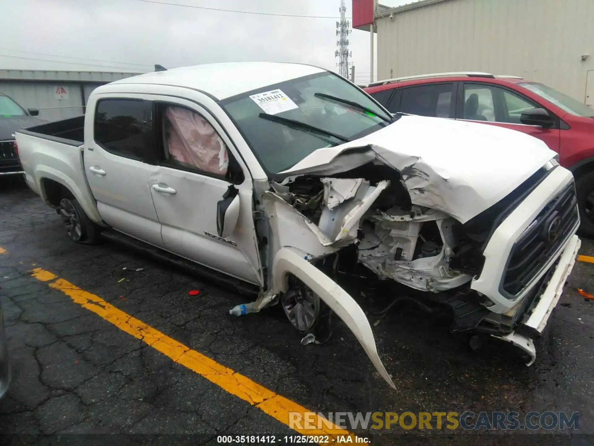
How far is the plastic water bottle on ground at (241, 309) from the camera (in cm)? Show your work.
Edges: (229, 313), (252, 307)
Real span ≈ 18.2 cm
Span in pixels = √((252 − 229)² + (313 − 307)²) = 24 px
Focal length ≈ 440 px
Distance = focal length × real span ÷ span in pixels = 440 × 18.2 ÷ 24 = 333.7 cm
